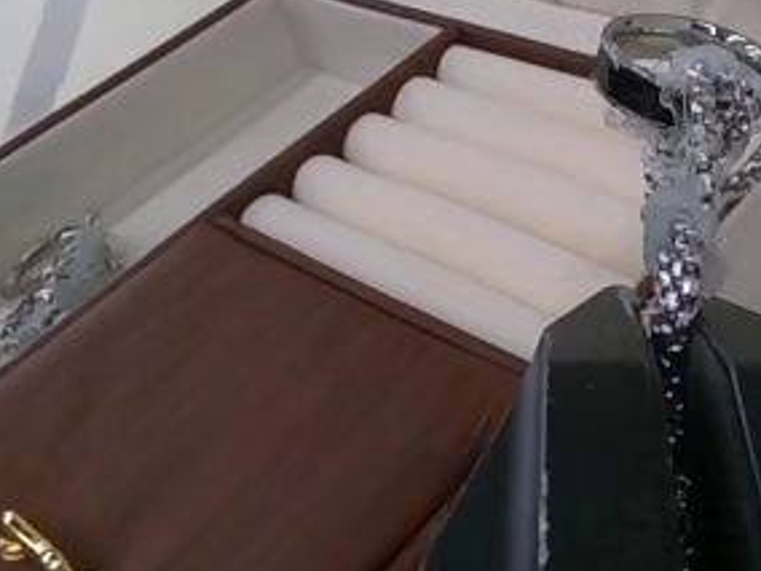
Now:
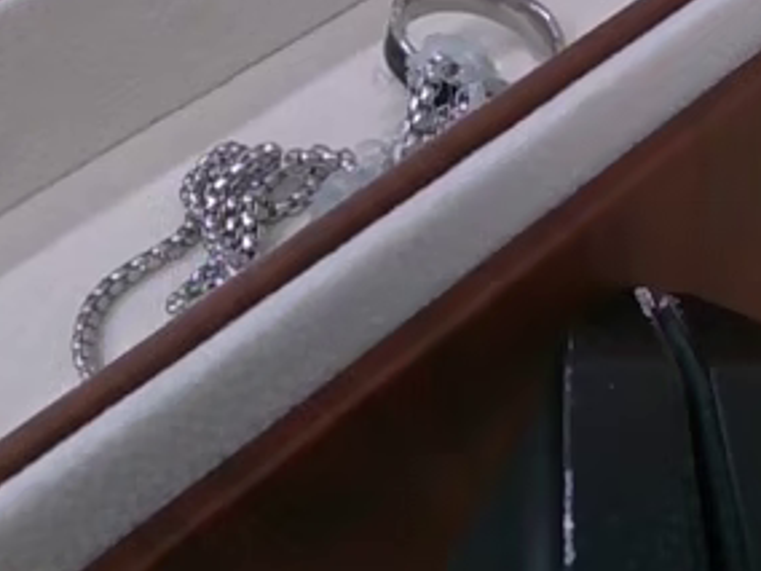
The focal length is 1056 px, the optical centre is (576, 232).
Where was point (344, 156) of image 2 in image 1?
hidden
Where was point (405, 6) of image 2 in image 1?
hidden
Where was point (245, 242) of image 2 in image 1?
out of view
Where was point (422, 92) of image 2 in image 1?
out of view
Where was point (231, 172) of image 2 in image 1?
out of view
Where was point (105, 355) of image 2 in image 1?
out of view
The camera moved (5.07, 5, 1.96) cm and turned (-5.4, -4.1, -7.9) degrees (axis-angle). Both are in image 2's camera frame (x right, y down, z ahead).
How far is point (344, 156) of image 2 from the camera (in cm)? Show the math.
Same point in image 1: hidden, so can't triangulate
Estimated depth ≈ 13.5 cm
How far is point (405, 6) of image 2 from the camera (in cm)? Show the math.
Same point in image 1: hidden, so can't triangulate
Estimated depth ≈ 14.9 cm
